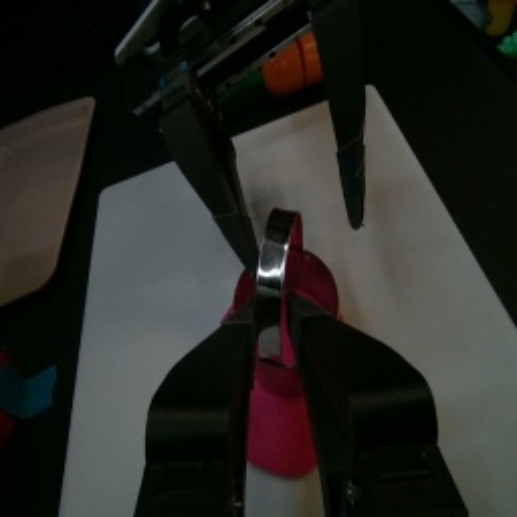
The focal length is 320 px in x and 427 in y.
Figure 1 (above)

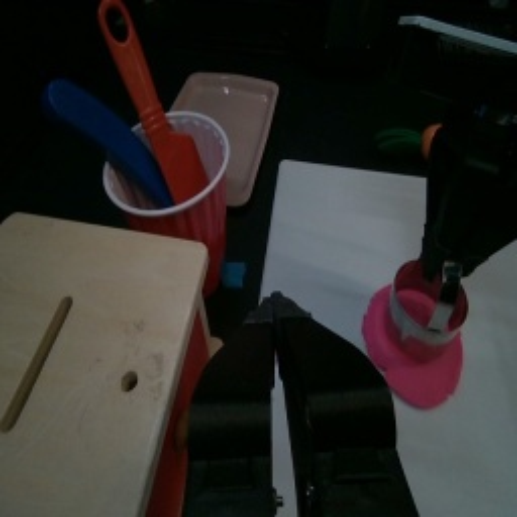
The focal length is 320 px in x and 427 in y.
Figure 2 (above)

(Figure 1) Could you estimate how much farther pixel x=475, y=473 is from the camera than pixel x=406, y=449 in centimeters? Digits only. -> 7.9
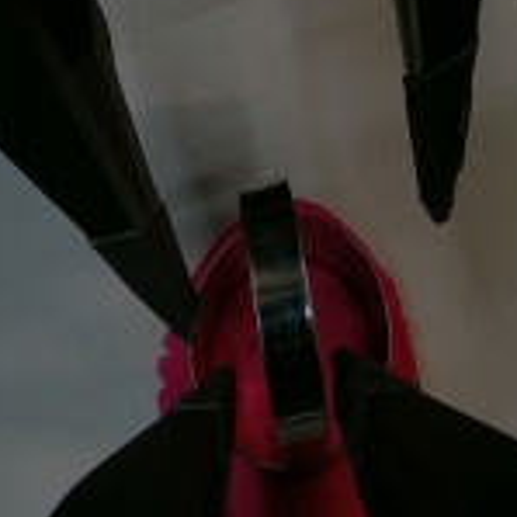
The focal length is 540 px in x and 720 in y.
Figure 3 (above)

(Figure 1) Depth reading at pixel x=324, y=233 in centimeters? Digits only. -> 22.8
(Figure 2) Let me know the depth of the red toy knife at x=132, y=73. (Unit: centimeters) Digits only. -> 24.1
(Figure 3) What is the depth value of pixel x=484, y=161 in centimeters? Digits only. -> 18.4
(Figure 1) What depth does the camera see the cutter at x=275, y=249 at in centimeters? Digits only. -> 12.7
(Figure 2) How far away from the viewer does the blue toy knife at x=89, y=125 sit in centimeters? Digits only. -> 21.7
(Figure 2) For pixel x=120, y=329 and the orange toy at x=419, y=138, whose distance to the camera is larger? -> orange toy at x=419, y=138
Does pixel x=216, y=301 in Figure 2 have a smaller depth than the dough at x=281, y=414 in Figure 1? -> nope
